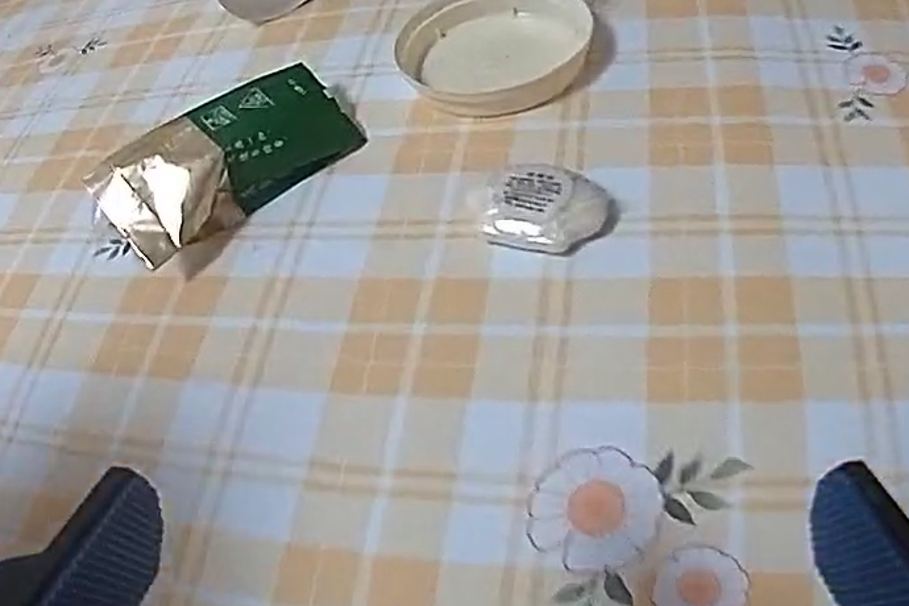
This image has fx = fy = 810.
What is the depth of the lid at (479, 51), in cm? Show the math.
True size ≈ 9.3 cm
Edge pixels: (399, 68), (594, 29)
Apparent size = √((594 - 399)² + (68 - 29)²) = 199 px
Distance = focal length · true size / apparent size = 810 · 9.3 / 199 = 37.9 cm
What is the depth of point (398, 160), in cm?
33.8
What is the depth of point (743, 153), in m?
0.31
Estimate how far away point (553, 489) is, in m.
0.23
